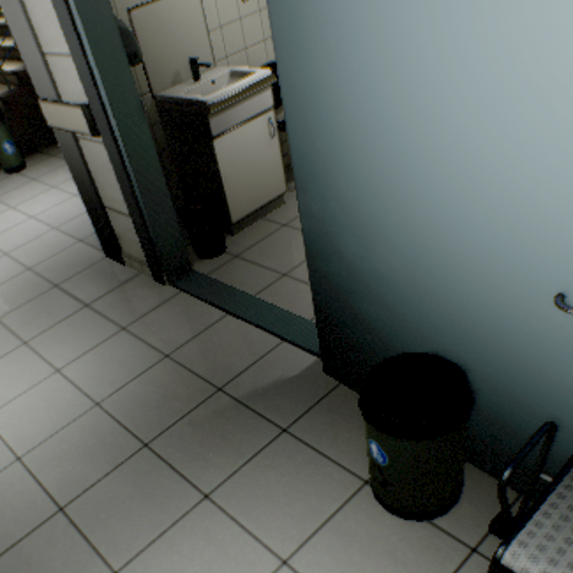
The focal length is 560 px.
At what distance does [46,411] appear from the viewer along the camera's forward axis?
3048 mm

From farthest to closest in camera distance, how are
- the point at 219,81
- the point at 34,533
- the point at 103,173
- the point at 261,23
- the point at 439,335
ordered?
the point at 261,23, the point at 219,81, the point at 103,173, the point at 34,533, the point at 439,335

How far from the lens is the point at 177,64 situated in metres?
4.36

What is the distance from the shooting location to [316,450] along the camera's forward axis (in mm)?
2513

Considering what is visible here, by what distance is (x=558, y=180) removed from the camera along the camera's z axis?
1.52 meters

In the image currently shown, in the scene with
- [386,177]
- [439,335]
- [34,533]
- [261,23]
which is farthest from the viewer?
[261,23]

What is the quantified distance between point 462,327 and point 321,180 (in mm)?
753

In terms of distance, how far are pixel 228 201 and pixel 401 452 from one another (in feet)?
9.06

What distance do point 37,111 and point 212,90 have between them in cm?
388

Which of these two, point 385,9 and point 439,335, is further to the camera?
point 439,335

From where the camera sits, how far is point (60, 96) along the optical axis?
3747mm

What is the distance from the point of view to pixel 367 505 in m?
2.22

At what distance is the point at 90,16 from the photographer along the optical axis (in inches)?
125

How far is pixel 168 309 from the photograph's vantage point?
3.74 meters

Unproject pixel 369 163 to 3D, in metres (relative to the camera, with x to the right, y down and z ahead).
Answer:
(0.27, -0.39, 2.01)

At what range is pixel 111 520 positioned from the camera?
91.8 inches

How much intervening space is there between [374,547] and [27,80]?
6.84 meters

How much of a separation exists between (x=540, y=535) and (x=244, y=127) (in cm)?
337

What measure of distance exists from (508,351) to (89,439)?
2.07 meters

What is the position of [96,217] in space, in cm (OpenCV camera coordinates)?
(-143, -48, 428)

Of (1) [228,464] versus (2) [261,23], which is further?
(2) [261,23]

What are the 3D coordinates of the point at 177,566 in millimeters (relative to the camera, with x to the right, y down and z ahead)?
(-443, 1135, 2093)

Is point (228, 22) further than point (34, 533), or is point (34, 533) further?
point (228, 22)
